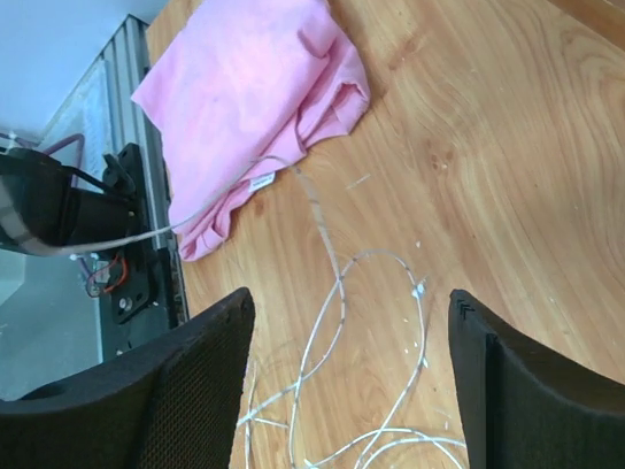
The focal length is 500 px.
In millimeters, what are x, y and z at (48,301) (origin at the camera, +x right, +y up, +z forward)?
(-337, -87, 680)

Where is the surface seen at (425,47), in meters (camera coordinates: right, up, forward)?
(0.078, 0.128, 0.331)

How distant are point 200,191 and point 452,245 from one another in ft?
0.787

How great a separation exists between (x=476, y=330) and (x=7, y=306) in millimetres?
820

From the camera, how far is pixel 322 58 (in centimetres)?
36.6

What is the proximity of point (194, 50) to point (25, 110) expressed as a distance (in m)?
0.429

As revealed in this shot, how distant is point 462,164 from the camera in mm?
294

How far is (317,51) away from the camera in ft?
1.194

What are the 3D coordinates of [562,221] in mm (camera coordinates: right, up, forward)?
(131, 7, 245)

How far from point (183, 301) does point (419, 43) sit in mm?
312

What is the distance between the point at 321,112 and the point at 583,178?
0.194 metres

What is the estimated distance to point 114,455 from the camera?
7.4 cm

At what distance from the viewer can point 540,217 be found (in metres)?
0.254

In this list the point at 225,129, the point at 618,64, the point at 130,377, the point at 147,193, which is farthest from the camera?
the point at 147,193

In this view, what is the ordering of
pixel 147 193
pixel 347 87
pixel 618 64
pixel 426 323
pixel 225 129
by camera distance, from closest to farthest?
1. pixel 618 64
2. pixel 426 323
3. pixel 347 87
4. pixel 225 129
5. pixel 147 193

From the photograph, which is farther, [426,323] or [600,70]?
[426,323]

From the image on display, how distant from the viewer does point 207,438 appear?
11.4 centimetres

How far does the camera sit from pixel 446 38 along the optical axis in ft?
1.051

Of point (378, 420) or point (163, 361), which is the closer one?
point (163, 361)

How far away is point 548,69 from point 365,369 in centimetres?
21.2

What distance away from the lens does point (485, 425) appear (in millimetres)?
105

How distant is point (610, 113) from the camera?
0.238 metres

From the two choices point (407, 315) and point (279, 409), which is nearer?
point (407, 315)
